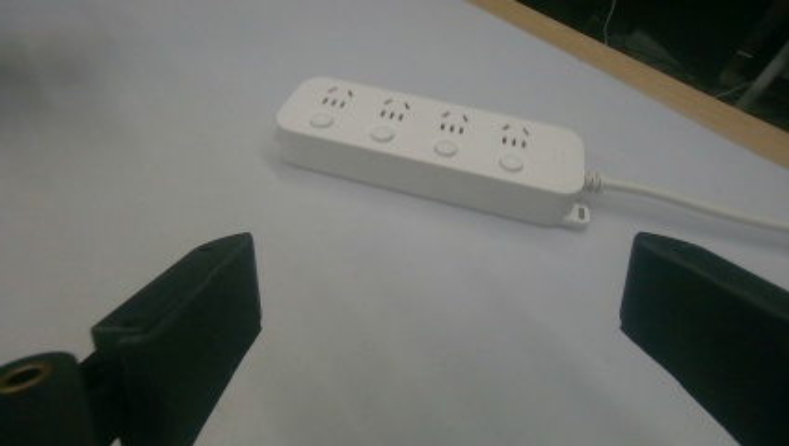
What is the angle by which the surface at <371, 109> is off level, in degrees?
0

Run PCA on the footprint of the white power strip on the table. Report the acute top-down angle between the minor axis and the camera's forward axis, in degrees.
15

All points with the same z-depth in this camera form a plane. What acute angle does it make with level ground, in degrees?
40

